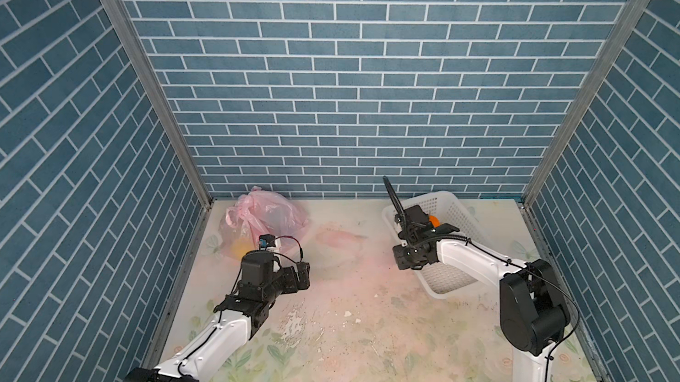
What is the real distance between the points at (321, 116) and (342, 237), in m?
0.393
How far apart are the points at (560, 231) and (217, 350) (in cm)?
106.9
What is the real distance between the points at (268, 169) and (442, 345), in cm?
79.7
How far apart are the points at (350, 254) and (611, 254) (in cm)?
71.5
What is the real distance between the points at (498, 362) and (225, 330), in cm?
68.7
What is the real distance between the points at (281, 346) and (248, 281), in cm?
30.0
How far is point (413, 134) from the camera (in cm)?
106.6
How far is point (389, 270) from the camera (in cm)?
104.9
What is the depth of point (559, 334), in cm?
55.3
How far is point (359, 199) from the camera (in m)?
1.277
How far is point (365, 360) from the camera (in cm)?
87.1
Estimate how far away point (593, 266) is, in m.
0.945
